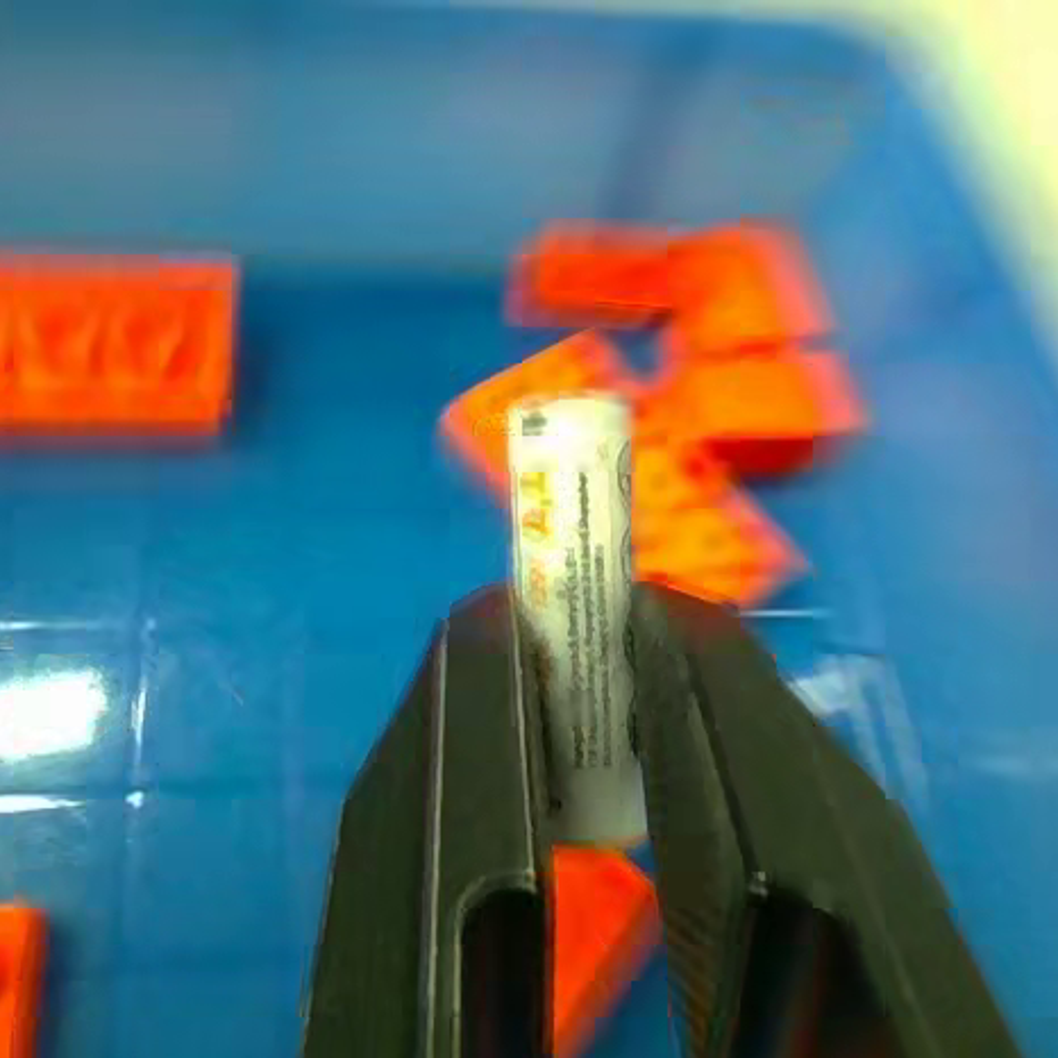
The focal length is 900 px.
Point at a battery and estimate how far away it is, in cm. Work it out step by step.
Location: (568, 441)
Edges: (568, 398), (584, 841)
Size in the image = sqrt((584 - 568)^2 + (841 - 398)^2) = 443 px
Real size ≈ 4.5 cm
Depth = focal length * real size / size in the image = 900 * 4.5 / 443 = 9.1 cm
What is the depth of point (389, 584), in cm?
16.5
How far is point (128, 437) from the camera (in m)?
0.170
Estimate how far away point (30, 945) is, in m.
0.126
